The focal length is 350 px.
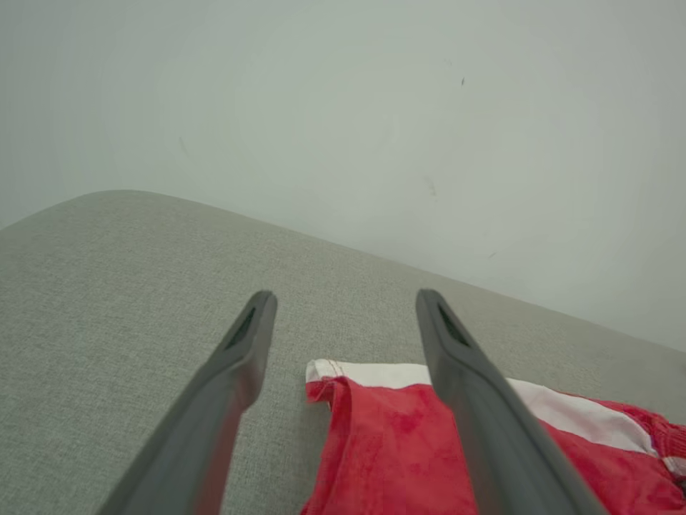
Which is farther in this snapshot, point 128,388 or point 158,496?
point 128,388

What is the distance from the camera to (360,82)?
0.511 metres

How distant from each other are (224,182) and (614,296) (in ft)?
2.460

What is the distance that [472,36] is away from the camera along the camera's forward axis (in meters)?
0.480

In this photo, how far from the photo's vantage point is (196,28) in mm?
488

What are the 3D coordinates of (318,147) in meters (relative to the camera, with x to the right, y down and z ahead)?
(-0.041, -0.176, 0.555)

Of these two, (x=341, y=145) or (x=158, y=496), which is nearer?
(x=158, y=496)

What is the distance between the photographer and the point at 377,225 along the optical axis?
2.014 feet

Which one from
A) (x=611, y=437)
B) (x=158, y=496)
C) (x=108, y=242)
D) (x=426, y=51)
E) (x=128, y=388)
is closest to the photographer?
(x=158, y=496)

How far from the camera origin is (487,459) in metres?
0.062

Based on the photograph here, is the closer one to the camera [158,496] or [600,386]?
[158,496]

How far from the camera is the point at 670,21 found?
0.459 m

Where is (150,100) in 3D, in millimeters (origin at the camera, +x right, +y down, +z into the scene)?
(-307, -250, 537)

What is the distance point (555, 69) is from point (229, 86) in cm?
48.1

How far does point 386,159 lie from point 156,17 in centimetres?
39.9

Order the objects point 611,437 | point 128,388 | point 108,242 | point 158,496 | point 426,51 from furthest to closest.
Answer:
point 426,51 → point 108,242 → point 611,437 → point 128,388 → point 158,496

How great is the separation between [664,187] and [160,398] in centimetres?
75.6

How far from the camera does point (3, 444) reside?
15.2 centimetres

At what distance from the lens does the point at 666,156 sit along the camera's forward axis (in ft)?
1.776

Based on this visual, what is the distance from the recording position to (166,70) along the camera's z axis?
0.515m

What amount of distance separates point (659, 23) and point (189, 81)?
683mm

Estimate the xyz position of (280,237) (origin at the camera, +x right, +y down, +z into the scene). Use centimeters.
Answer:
(-7.5, -2.4, 41.2)

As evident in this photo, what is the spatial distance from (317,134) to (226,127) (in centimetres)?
14.8
